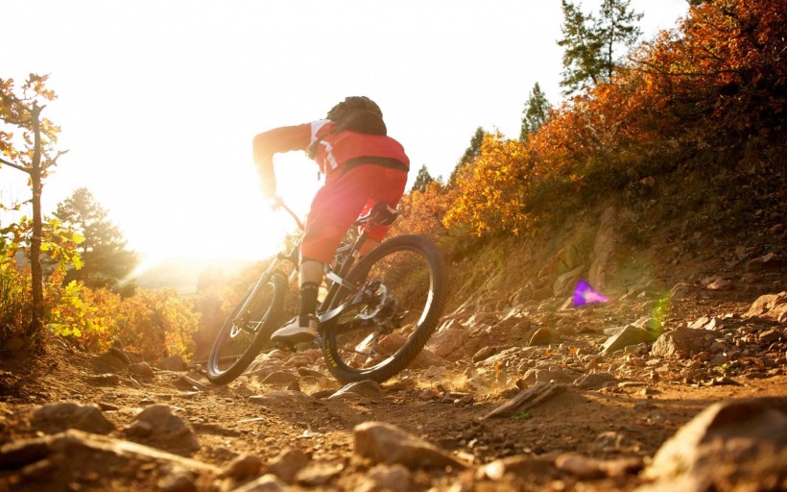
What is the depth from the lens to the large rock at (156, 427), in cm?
178.8
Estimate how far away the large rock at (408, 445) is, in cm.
135.8
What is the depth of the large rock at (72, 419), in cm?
171.0
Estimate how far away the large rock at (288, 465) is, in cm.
142.0
